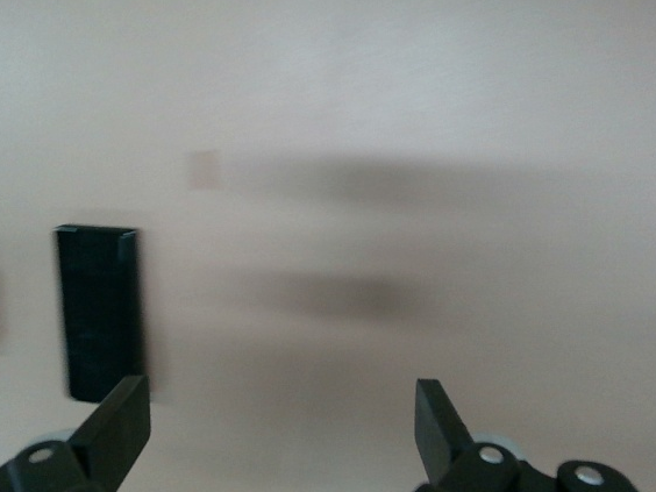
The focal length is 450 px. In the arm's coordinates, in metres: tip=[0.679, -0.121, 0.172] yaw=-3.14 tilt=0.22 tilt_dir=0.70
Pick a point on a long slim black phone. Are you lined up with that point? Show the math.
Long slim black phone: at (97, 256)
Going straight down, the gripper lands at: (338, 247)
Gap right in the image ≈ -0.194 m
Gap up in the image ≈ -0.013 m
Image right, in the arm's axes = (cos(yaw), sin(yaw)) = (cos(-3.14), sin(-3.14)) = (-1.000, -0.002)
Image up, in the arm's axes = (-sin(yaw), cos(yaw)) = (0.002, -1.000)
Move = gap right × image right + gap up × image up = -0.194 × (-1.000, -0.002) + (-0.013) × (0.002, -1.000) = (0.194, 0.013) m
Goal = tip + move = (0.679, -0.121) + (0.194, 0.013) = (0.873, -0.108) m
Length of the move = √(0.194² + 0.013²) = 0.194 m
Lined up (within 0.02 m)? 0.194 ≥ 0.02, so no
